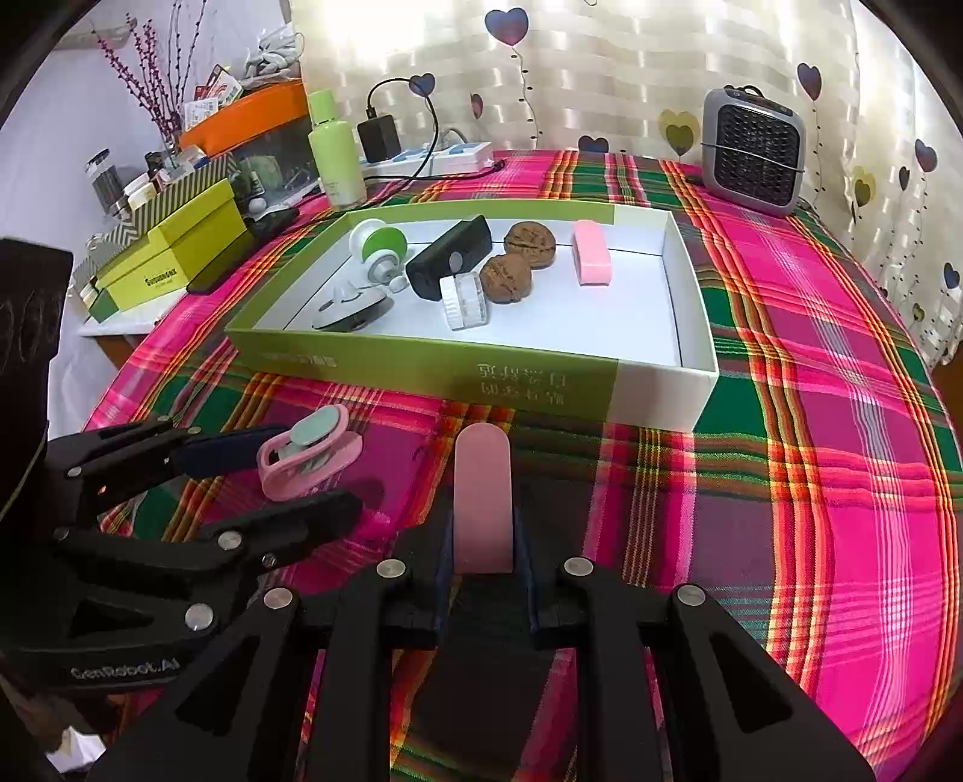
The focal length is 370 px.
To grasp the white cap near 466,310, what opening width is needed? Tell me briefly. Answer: Just about 2.0 cm.
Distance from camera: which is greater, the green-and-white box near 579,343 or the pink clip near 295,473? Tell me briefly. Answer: The green-and-white box.
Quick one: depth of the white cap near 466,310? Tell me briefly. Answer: Somewhere near 17.4 cm.
